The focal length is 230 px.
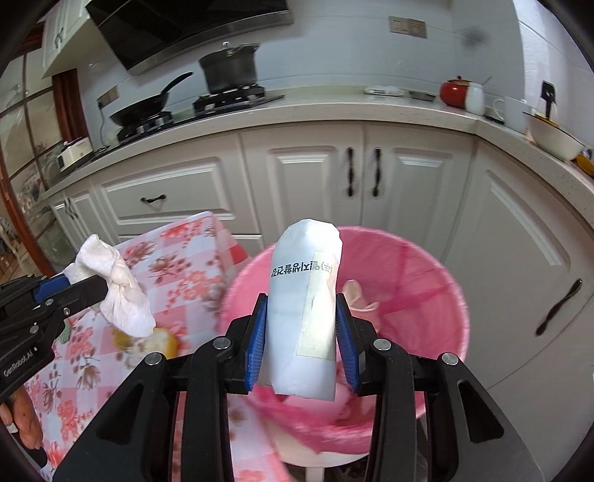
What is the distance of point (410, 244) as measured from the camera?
0.245 metres

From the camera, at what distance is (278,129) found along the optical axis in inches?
18.77

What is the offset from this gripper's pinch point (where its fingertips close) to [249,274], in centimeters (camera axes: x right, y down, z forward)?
(-5.4, -0.4, 11.4)

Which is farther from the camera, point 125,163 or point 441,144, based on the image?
point 125,163

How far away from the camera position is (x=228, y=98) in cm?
62.2

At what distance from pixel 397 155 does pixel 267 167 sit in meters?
0.321

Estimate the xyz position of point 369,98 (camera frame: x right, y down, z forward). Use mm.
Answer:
(202, -418, 536)

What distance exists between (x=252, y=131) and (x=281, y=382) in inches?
20.76

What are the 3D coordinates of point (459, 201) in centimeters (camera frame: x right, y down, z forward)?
(44.7, -12.0, 51.2)

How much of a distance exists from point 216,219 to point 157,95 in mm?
679

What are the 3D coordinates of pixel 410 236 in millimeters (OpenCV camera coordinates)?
(331, -25, 620)

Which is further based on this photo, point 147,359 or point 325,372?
point 325,372

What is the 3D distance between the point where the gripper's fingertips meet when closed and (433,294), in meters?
0.179

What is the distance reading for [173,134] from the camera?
0.478 m

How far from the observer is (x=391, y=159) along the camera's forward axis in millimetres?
486

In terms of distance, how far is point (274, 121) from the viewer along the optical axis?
0.444 metres

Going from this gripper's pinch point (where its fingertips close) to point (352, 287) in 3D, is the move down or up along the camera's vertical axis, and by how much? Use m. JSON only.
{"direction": "down", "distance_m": 0.024}

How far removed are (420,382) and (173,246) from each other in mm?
458

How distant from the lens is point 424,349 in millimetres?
228

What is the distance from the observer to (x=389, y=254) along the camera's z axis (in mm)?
272

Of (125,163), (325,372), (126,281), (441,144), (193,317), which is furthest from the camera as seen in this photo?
(125,163)

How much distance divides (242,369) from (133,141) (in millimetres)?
790

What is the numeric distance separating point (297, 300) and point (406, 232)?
1.987 feet

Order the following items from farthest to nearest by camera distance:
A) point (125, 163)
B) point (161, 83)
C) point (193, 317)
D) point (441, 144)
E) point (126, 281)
point (161, 83) > point (125, 163) > point (441, 144) > point (193, 317) > point (126, 281)

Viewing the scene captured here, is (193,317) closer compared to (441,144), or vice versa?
(193,317)

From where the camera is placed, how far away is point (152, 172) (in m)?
0.594

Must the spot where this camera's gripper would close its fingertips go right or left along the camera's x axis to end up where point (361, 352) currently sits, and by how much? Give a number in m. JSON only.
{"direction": "right", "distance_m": 0.022}
